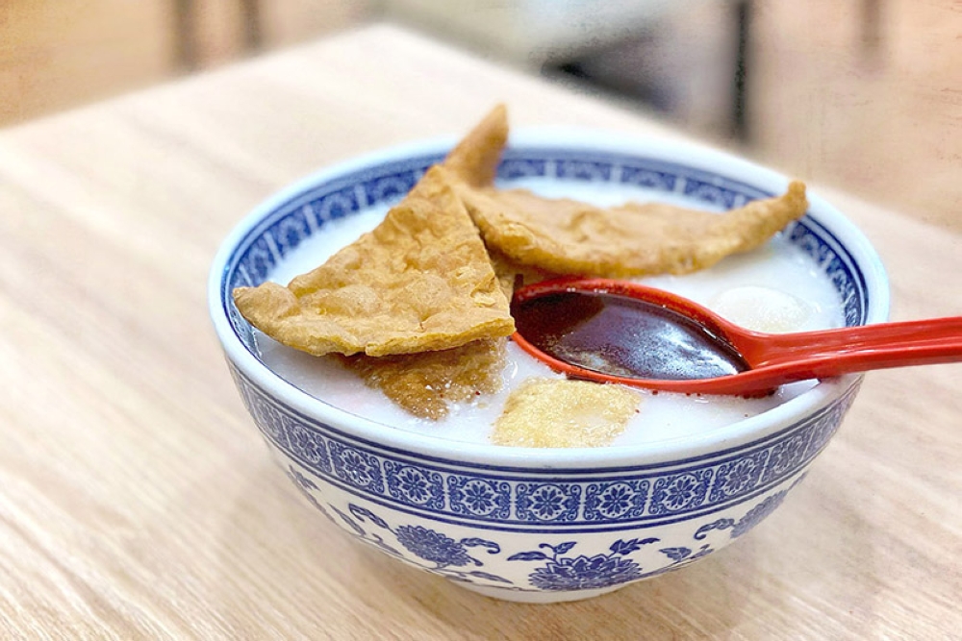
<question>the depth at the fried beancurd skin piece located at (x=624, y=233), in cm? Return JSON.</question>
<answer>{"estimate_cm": 42.5}</answer>
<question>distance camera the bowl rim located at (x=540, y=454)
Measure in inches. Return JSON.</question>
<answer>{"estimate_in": 12.6}</answer>
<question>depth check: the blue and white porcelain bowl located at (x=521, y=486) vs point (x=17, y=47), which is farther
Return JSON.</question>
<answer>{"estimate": "point (x=17, y=47)"}</answer>
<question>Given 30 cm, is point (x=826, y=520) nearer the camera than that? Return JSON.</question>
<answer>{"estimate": false}</answer>
